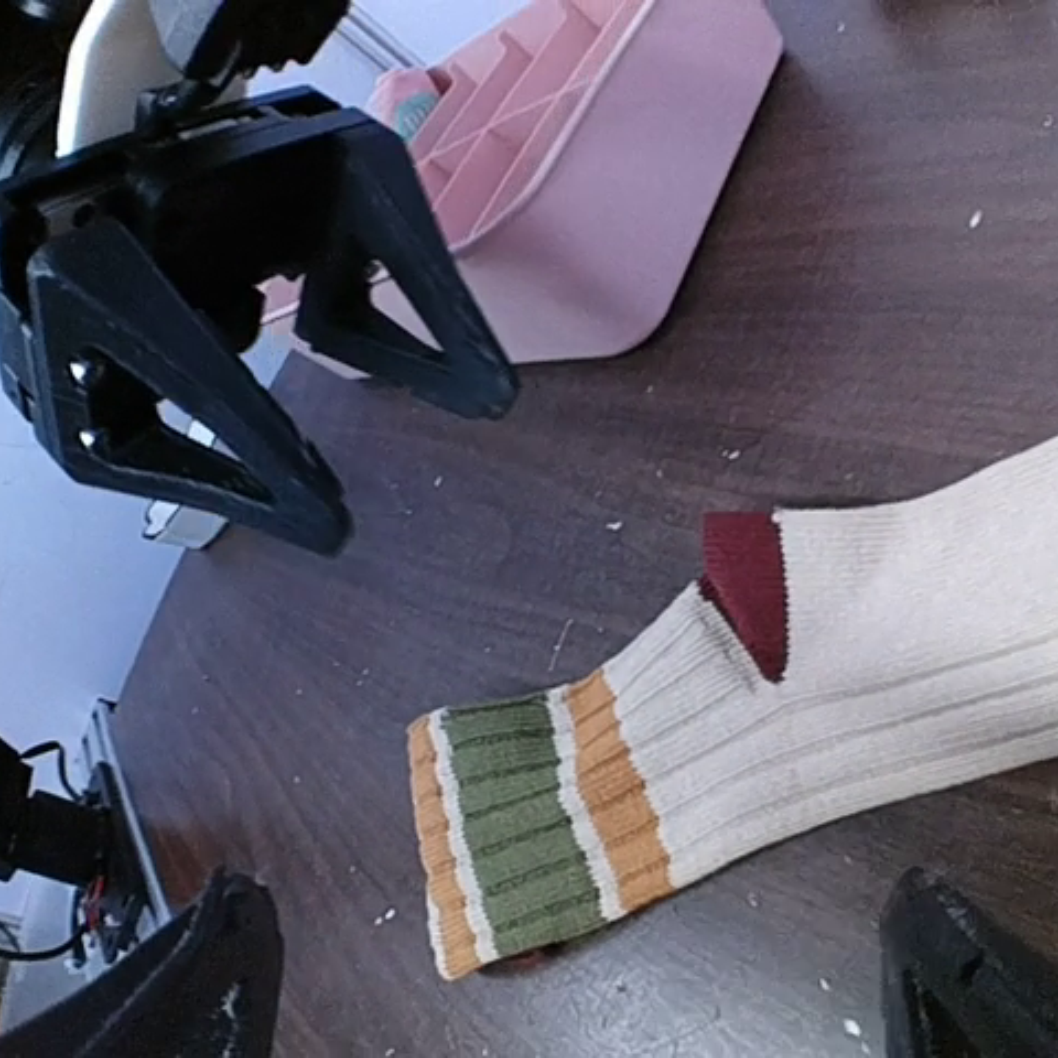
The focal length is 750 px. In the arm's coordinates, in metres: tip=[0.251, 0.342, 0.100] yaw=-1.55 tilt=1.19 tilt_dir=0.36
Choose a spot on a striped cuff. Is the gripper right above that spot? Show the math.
Striped cuff: at (536, 814)
Where the gripper would land: (826, 940)
Gap right in the picture ≈ -0.075 m
Gap up in the picture ≈ 0.045 m
Picture right, in the arm's axes = (cos(yaw), sin(yaw)) = (cos(-1.55), sin(-1.55)) = (0.021, -1.000)
Picture up, in the arm's axes = (-sin(yaw), cos(yaw)) = (1.000, 0.021)
Move = gap right × picture right + gap up × picture up = -0.075 × (0.021, -1.000) + 0.045 × (1.000, 0.021) = (0.043, 0.076) m
Goal = tip + move = (0.251, 0.342) + (0.043, 0.076) = (0.294, 0.418) m
Length of the move = √(0.043² + 0.076²) = 0.087 m
Lined up (within 0.02 m)? 0.087 ≥ 0.02, so no
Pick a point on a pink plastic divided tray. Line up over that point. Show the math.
Pink plastic divided tray: at (580, 142)
Where the gripper would land: (826, 940)
Gap right in the picture ≈ 0.006 m (measured parallel to the ground, though from here the point appears left of the landing spot)
Gap up in the picture ≈ 0.232 m
Picture right, in the arm's axes = (cos(yaw), sin(yaw)) = (cos(-1.55), sin(-1.55)) = (0.021, -1.000)
Picture up, in the arm's axes = (-sin(yaw), cos(yaw)) = (1.000, 0.021)
Move = gap right × picture right + gap up × picture up = 0.006 × (0.021, -1.000) + 0.232 × (1.000, 0.021) = (0.232, -0.001) m
Goal = tip + move = (0.251, 0.342) + (0.232, -0.001) = (0.483, 0.341) m
Length of the move = √(0.232² + (-0.001)²) = 0.232 m
Lined up before moving (within 0.02 m)? 0.232 ≥ 0.02, so no
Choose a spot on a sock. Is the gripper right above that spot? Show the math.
Sock: at (865, 660)
Where the gripper would land: (826, 940)
Gap right in the picture ≈ 0.022 m
Gap up in the picture ≈ 0.065 m
Picture right, in the arm's axes = (cos(yaw), sin(yaw)) = (cos(-1.55), sin(-1.55)) = (0.021, -1.000)
Picture up, in the arm's axes = (-sin(yaw), cos(yaw)) = (1.000, 0.021)
Move = gap right × picture right + gap up × picture up = 0.022 × (0.021, -1.000) + 0.065 × (1.000, 0.021) = (0.065, -0.021) m
Goal = tip + move = (0.251, 0.342) + (0.065, -0.021) = (0.316, 0.321) m
Length of the move = √(0.065² + (-0.021)²) = 0.068 m
Lined up (within 0.02 m)? 0.068 ≥ 0.02, so no
